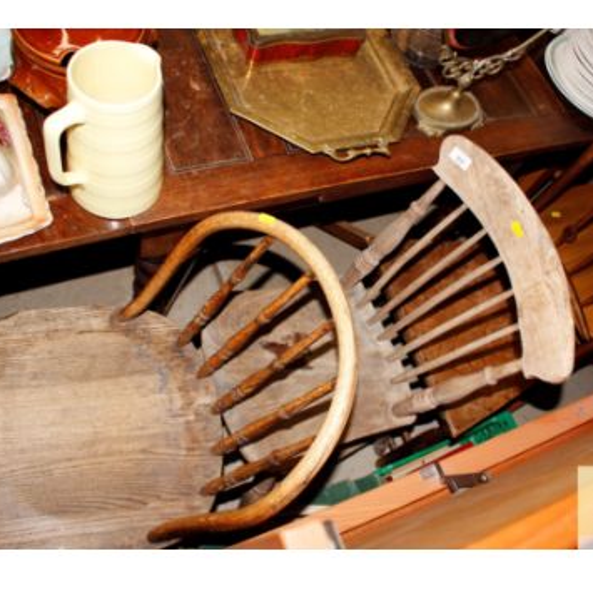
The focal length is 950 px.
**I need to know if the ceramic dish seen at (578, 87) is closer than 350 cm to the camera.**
yep

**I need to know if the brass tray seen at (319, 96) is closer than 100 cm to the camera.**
nope

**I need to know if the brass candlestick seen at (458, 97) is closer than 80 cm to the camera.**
nope

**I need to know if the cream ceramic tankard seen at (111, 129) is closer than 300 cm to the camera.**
yep

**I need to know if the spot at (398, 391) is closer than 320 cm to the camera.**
yep

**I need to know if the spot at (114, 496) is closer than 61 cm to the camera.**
nope

